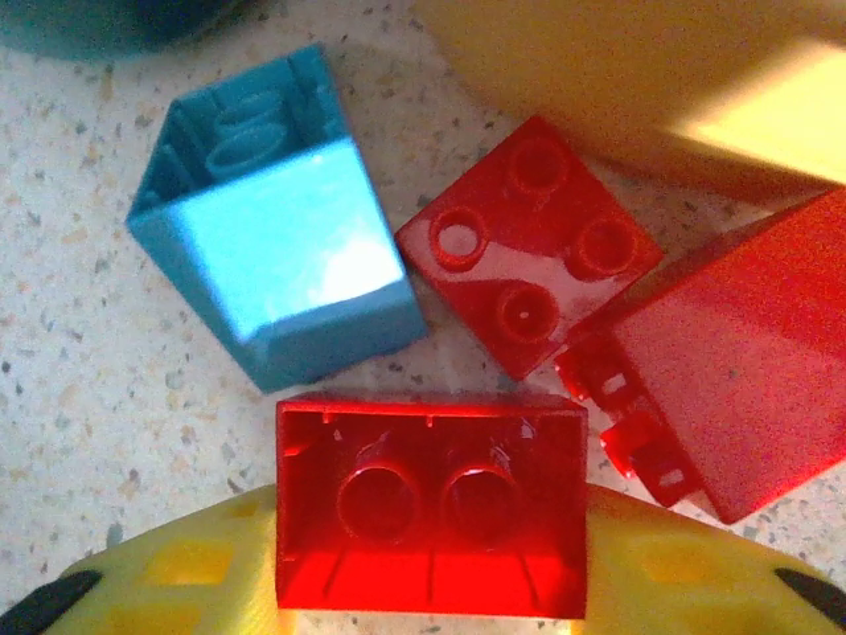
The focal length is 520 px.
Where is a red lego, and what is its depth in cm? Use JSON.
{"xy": [432, 506], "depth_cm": 7.9}
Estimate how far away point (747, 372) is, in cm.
6.9
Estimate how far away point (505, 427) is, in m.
0.084
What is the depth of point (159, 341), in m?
0.105
